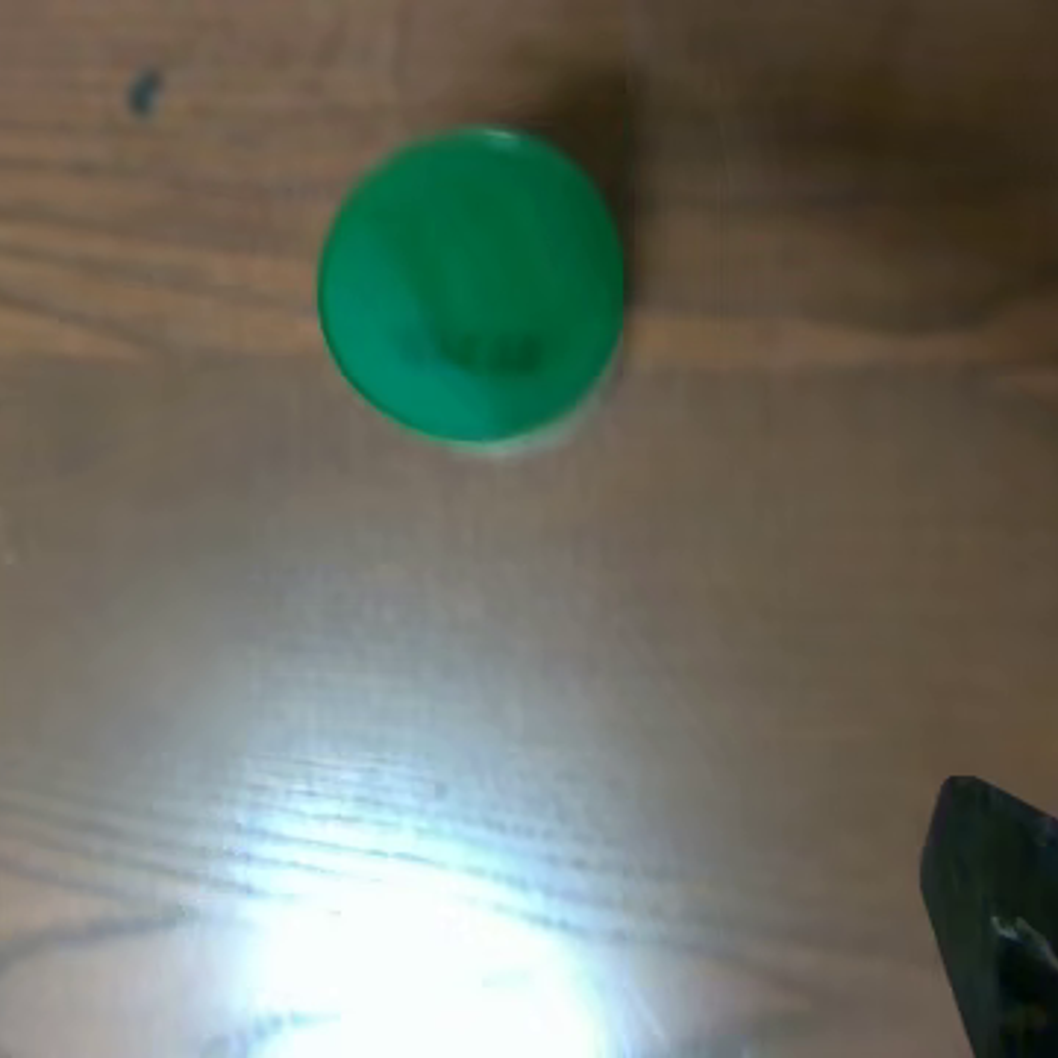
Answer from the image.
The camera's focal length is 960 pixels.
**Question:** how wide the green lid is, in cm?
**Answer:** roughly 6.4cm

